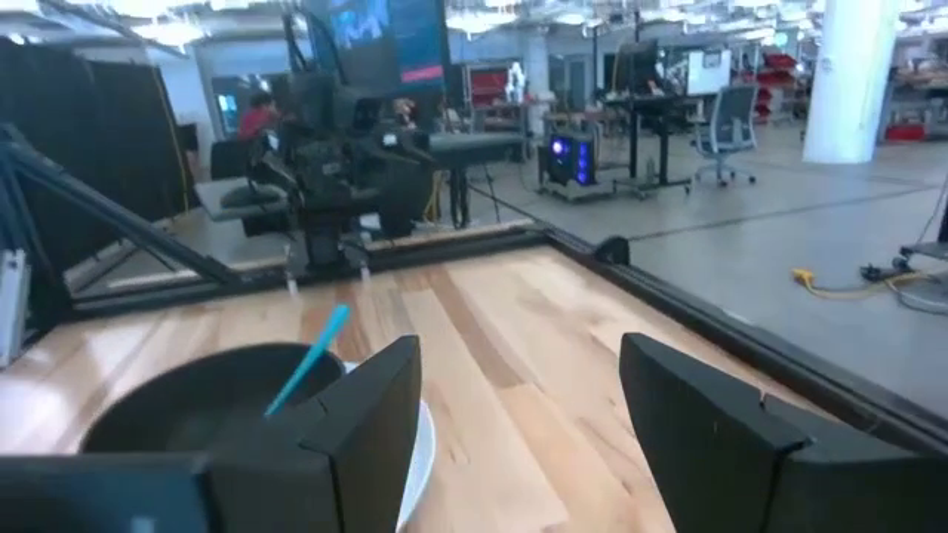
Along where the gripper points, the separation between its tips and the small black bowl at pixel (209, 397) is eight inches.
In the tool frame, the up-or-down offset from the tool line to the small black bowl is six inches down.
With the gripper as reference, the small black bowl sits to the left.
